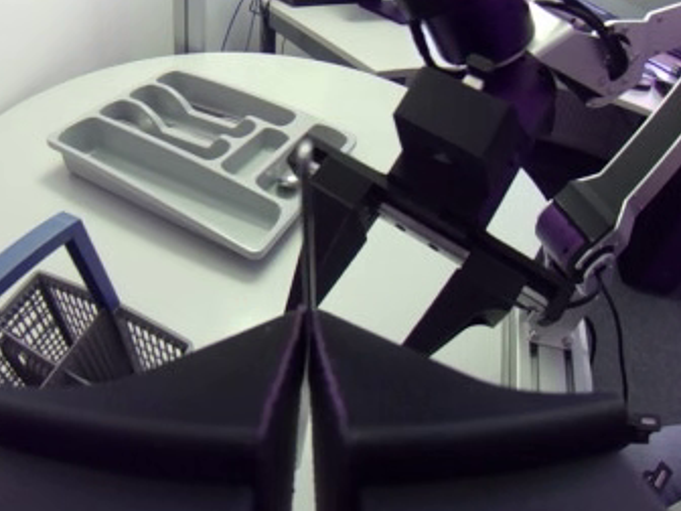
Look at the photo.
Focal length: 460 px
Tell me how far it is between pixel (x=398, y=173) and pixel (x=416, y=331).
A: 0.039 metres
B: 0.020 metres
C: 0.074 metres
C
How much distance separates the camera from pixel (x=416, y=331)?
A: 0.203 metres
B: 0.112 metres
A
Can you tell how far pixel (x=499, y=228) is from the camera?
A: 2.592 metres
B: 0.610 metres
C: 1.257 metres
B
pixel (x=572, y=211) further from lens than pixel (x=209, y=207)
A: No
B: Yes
A
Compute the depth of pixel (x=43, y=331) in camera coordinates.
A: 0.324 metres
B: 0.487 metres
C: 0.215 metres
A
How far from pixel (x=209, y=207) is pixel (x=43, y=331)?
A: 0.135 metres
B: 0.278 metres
B
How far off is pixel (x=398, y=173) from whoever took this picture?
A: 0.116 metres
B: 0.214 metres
B
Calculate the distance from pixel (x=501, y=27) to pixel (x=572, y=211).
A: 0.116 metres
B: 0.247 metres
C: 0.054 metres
B
